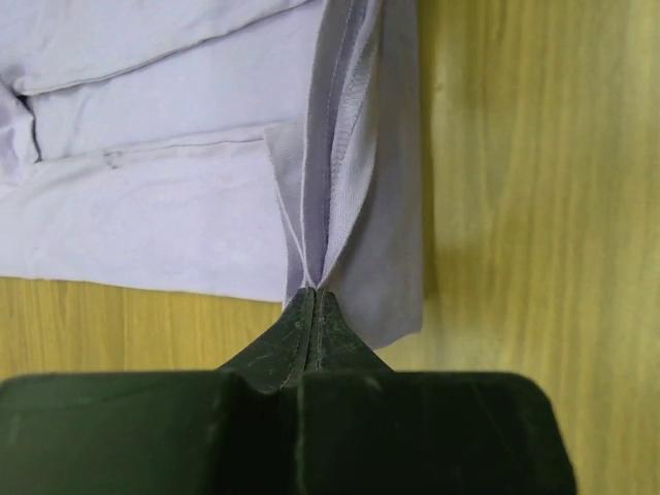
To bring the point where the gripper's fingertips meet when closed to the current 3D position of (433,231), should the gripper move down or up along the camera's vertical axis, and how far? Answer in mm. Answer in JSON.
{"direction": "up", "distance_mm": 27}

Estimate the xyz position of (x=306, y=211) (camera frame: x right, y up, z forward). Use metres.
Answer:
(-0.010, 0.017, 0.162)

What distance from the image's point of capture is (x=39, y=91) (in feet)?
1.09

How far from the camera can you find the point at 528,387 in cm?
3.3

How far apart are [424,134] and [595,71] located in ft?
0.24

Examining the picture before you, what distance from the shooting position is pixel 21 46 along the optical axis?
0.34 m

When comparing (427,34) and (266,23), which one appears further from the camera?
(266,23)

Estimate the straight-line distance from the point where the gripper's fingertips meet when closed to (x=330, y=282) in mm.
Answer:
8

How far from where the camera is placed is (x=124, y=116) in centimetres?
29.5

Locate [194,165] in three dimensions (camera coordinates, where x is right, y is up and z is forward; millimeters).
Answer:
(-91, 58, 265)

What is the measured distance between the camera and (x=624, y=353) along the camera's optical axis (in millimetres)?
168

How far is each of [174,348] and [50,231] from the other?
172 millimetres

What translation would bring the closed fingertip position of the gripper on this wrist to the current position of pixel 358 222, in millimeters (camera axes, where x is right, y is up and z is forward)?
(16, 29, 18)

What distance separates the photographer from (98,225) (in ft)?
1.06

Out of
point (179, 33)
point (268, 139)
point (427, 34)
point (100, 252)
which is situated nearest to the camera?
point (427, 34)

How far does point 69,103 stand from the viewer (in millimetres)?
324

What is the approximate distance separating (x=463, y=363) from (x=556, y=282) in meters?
0.06

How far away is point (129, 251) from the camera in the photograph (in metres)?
0.31

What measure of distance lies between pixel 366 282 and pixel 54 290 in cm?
33.3

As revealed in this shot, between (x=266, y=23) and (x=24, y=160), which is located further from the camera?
(x=24, y=160)

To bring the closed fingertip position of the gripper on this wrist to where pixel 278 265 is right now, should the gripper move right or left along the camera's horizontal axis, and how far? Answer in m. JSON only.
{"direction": "left", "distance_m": 0.027}

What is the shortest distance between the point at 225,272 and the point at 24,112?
0.854 feet

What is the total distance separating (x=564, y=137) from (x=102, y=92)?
1.029 ft

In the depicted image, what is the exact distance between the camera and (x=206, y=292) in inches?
10.74

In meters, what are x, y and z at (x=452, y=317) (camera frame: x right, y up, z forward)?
(0.059, -0.032, 0.200)

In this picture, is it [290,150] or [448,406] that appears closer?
[448,406]

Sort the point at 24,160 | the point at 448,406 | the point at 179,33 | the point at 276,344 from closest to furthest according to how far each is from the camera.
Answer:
the point at 448,406 < the point at 276,344 < the point at 179,33 < the point at 24,160
